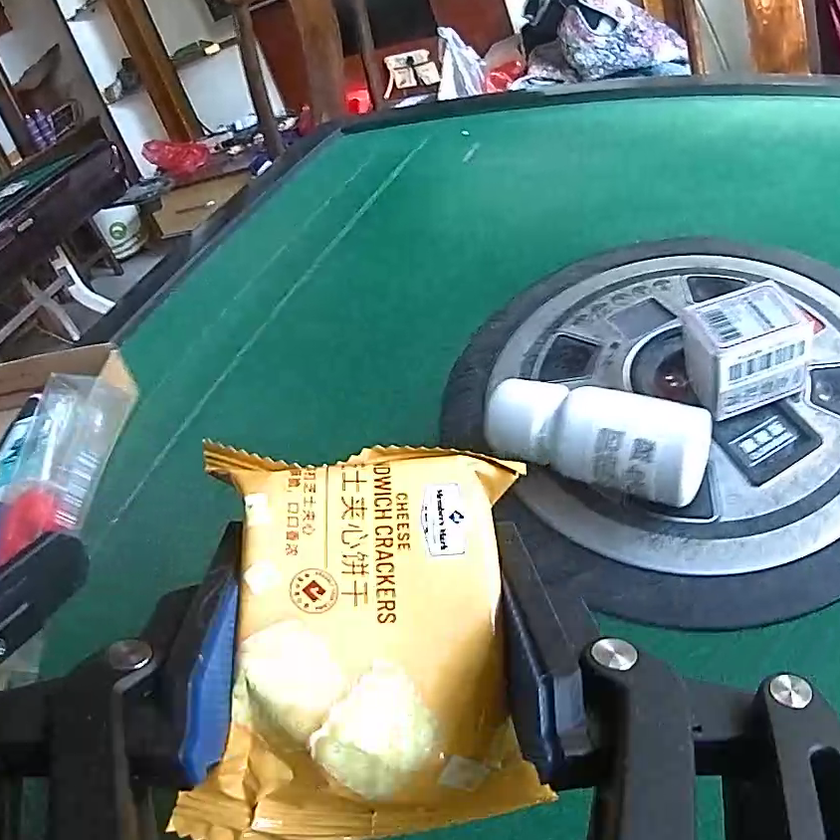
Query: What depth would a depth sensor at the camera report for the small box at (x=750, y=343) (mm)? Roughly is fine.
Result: 201 millimetres
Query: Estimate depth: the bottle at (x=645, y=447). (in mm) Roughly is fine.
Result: 192 millimetres
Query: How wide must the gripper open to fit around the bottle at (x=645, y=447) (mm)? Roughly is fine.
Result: 34 millimetres
